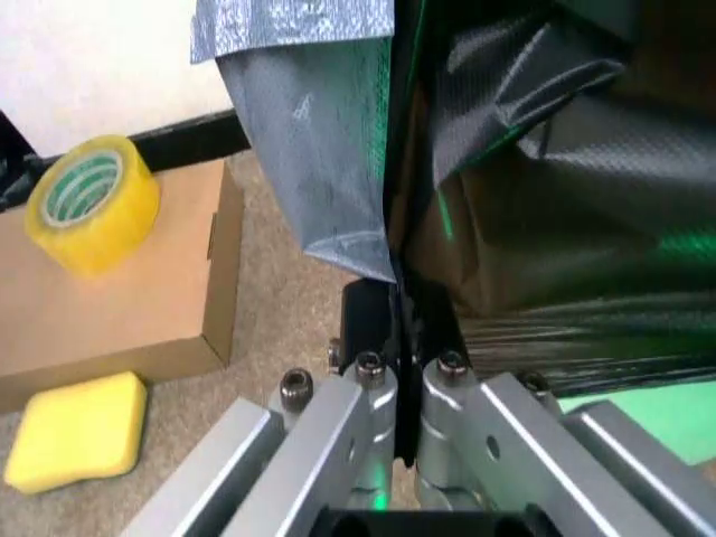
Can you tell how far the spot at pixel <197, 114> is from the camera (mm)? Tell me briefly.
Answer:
491 mm from the camera.
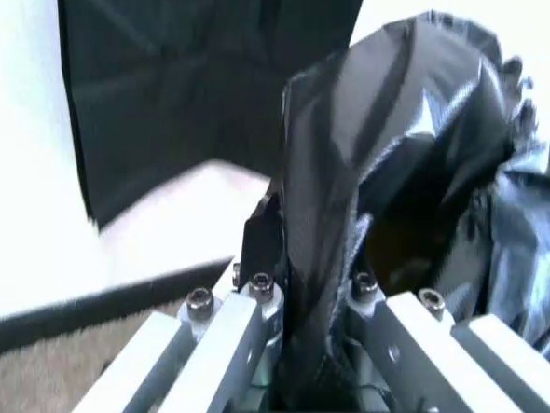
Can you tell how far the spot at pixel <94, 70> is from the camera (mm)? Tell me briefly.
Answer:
237 mm from the camera.
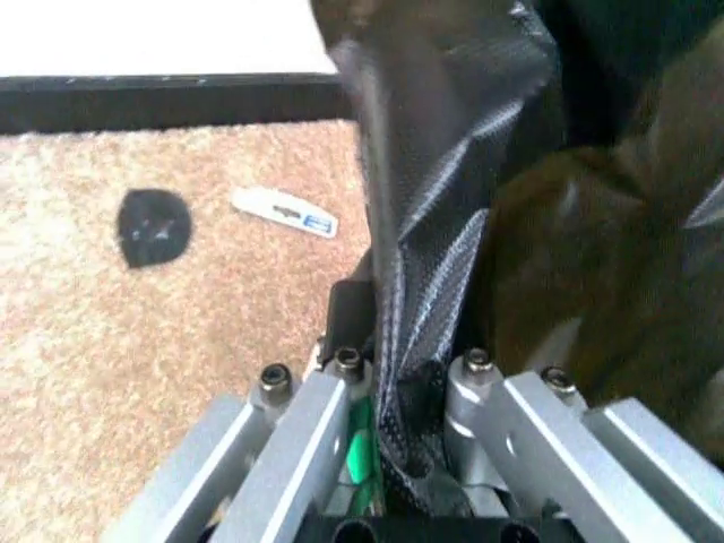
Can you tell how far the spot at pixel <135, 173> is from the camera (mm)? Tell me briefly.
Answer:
354 mm from the camera.
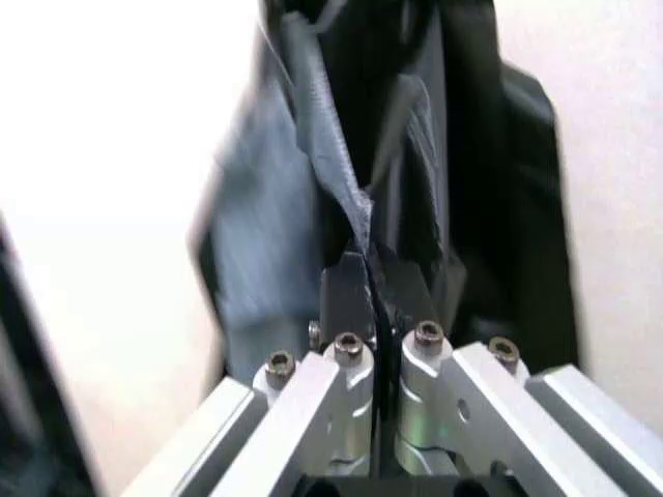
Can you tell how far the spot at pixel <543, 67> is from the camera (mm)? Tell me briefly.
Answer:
234 mm from the camera.
